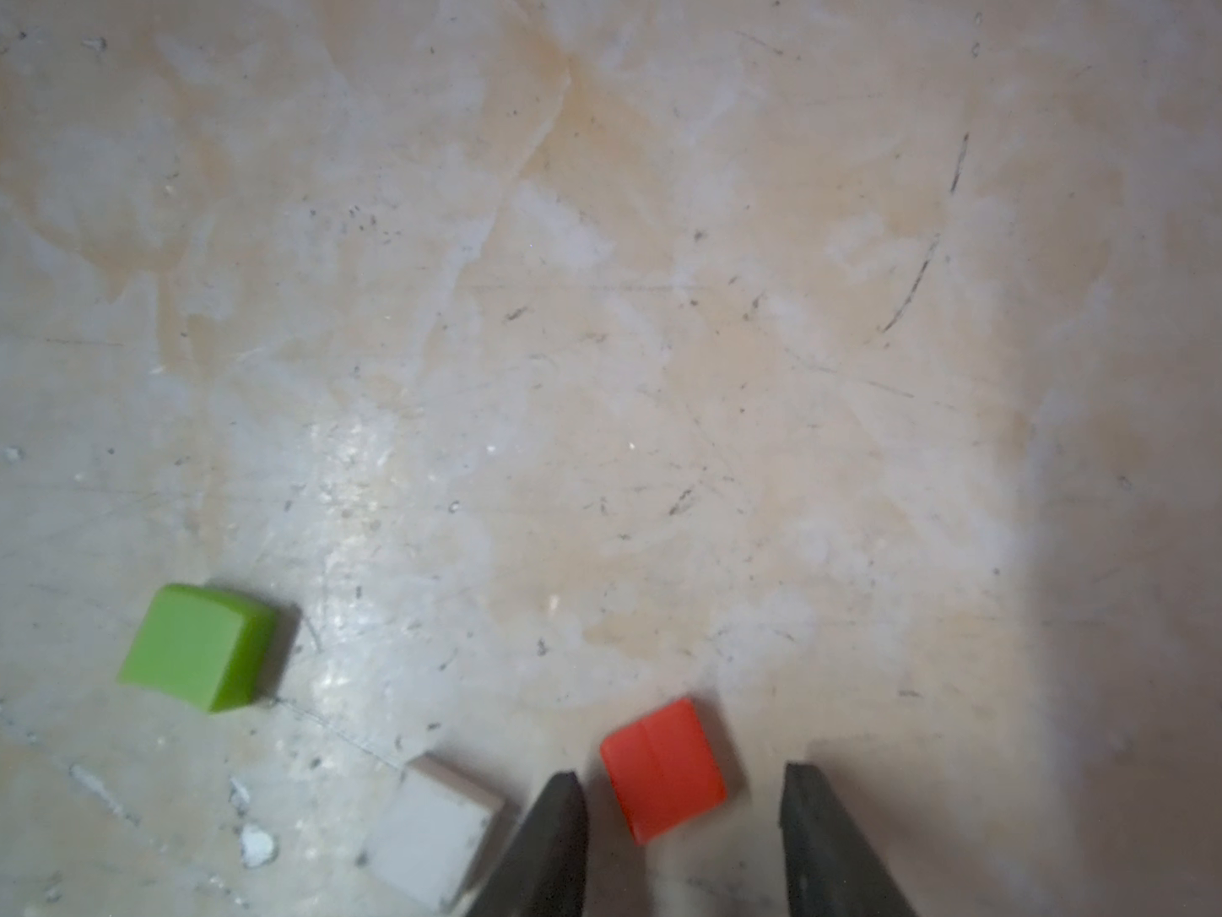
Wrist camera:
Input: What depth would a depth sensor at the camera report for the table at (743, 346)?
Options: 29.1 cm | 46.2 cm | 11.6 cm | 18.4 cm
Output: 11.6 cm
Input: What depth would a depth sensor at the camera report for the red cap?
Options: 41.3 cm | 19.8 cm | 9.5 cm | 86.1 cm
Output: 9.5 cm
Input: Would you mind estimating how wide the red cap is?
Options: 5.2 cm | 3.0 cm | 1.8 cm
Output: 1.8 cm
